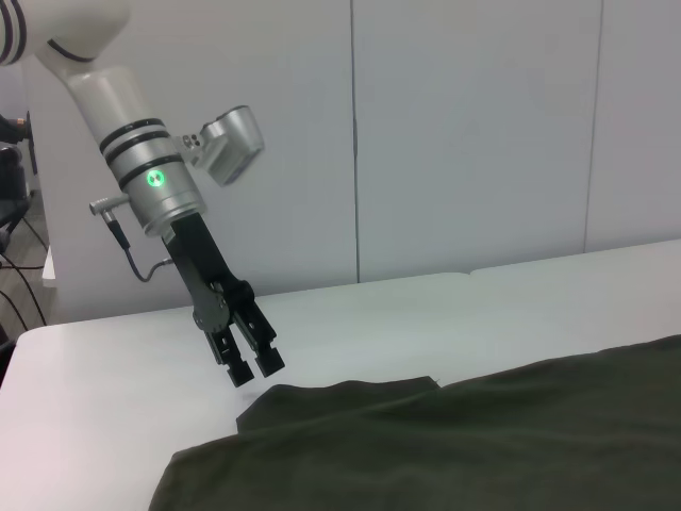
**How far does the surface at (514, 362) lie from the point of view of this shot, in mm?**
661 millimetres or so.

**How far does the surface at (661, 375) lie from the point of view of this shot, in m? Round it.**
The depth is 0.62 metres.

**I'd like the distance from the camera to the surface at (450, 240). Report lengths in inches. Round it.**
39 inches, roughly.

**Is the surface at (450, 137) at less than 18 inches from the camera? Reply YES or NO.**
NO

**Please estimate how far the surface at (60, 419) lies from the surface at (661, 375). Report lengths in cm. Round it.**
About 56 centimetres.

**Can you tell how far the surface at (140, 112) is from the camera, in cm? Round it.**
54 centimetres from the camera.

